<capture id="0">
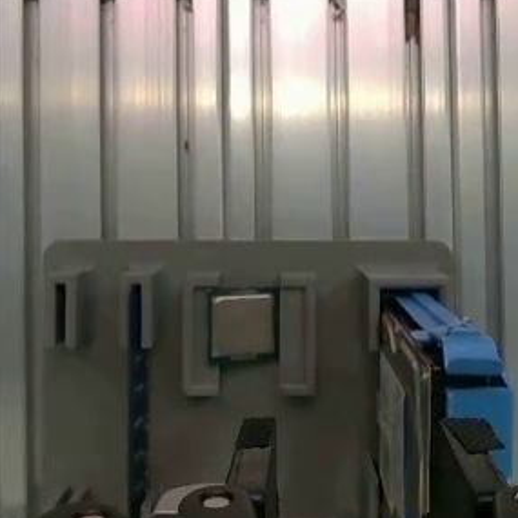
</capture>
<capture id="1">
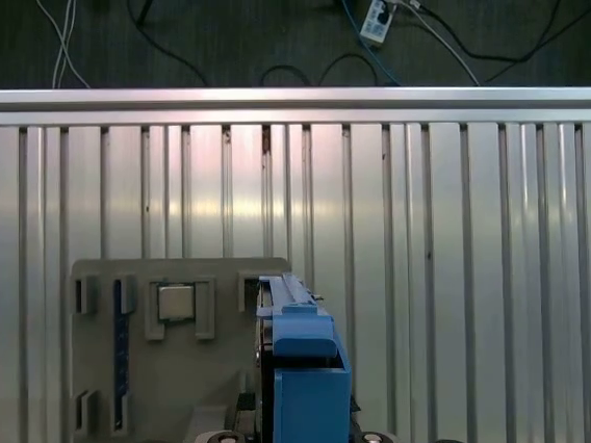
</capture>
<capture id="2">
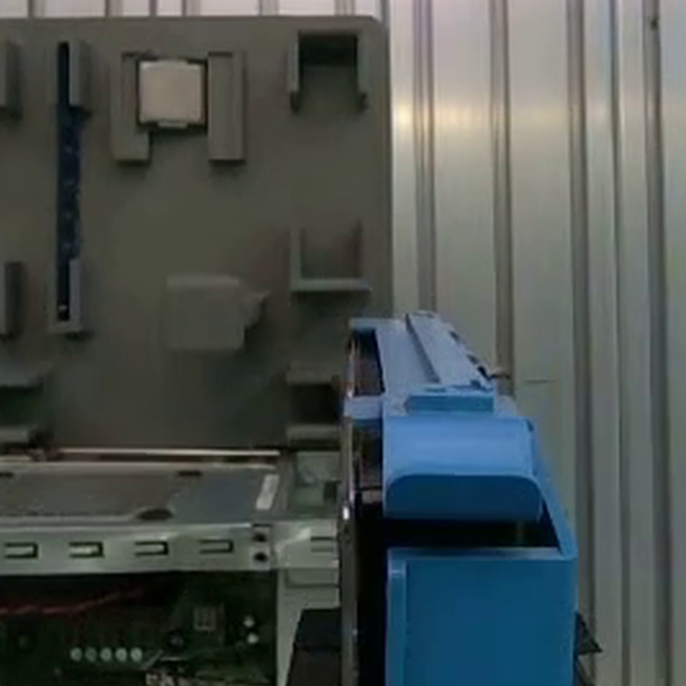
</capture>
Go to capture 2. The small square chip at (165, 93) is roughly 0.03 m across.
